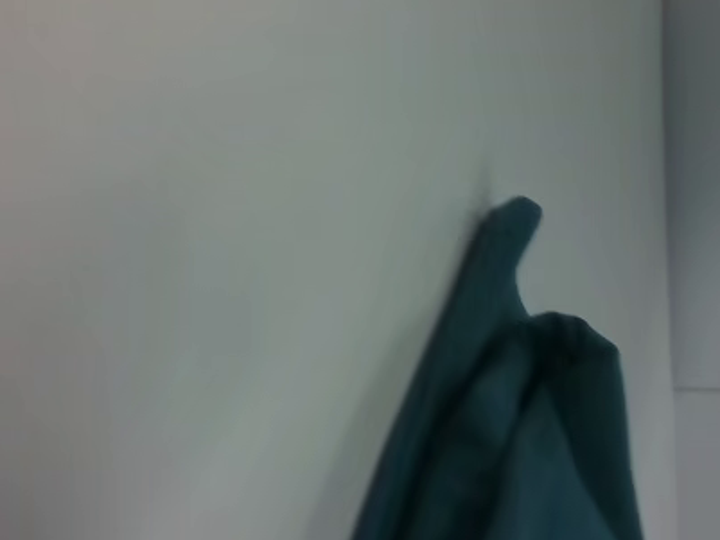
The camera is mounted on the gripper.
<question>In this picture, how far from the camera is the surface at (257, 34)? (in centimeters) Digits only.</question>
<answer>20.7</answer>
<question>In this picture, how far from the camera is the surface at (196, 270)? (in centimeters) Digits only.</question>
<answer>18.3</answer>
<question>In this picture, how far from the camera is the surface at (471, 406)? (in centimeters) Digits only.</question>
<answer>30.0</answer>
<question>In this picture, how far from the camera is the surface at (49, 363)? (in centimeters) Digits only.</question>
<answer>14.4</answer>
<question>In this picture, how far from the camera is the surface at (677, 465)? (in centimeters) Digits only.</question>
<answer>111.2</answer>
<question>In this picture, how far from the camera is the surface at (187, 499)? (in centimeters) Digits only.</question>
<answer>17.8</answer>
